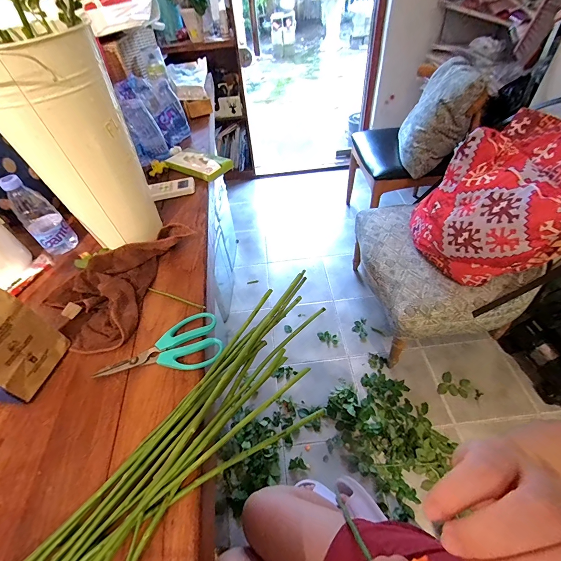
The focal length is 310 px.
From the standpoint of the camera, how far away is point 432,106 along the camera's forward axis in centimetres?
117.5

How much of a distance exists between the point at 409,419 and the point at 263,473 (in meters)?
0.525

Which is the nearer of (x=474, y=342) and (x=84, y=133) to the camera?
(x=84, y=133)

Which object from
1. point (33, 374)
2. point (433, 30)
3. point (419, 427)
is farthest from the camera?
point (433, 30)

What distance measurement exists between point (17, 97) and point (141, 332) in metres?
0.347

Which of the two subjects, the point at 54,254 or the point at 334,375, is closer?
the point at 54,254

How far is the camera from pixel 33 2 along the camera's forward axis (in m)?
0.462

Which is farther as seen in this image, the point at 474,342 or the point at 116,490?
the point at 474,342

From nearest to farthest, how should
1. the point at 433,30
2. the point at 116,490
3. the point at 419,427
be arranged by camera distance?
the point at 116,490 < the point at 419,427 < the point at 433,30

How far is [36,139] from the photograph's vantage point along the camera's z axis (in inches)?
17.22

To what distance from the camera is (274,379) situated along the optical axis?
1187 mm

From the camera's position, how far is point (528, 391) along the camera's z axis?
1089 mm

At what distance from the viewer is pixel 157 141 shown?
0.829 m

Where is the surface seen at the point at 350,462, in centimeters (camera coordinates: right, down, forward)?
(22.4, 58.3, 98.1)

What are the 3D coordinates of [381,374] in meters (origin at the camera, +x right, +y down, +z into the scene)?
(0.387, 0.358, 1.168)

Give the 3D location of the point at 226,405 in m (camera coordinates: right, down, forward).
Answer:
(-0.067, 0.156, 0.382)

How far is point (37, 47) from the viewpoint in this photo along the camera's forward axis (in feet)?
1.187

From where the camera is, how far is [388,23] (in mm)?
1696

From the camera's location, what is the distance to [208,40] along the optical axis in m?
1.608

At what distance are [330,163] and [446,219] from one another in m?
1.589

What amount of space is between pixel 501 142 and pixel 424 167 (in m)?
0.357

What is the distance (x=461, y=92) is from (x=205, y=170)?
38.38 inches

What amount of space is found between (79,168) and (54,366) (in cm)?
30.2
